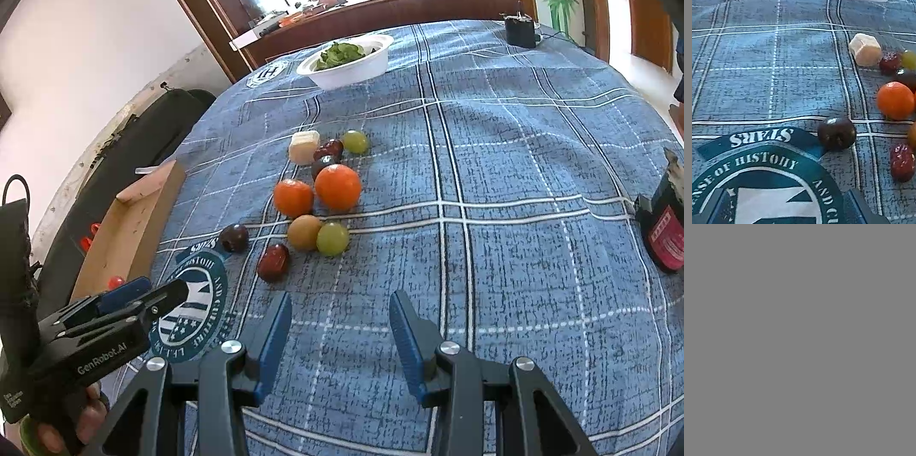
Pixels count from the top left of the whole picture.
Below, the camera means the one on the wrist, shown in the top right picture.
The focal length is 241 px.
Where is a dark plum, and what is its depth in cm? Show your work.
Pixel: (836, 133)
Opposite edges: (818, 138), (855, 130)
Span in the image = √((855 − 818)² + (138 − 130)²) = 38 px
True span ≈ 2.8 cm
Depth = focal length × true span / span in the image = 241 × 2.8 / 38 = 17.8 cm
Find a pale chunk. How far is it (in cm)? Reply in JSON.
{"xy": [865, 49], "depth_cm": 22.4}
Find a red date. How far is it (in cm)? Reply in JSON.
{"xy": [902, 162], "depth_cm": 15.9}
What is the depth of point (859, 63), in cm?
23.6
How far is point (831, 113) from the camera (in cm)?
20.0
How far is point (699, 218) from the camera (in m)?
0.09
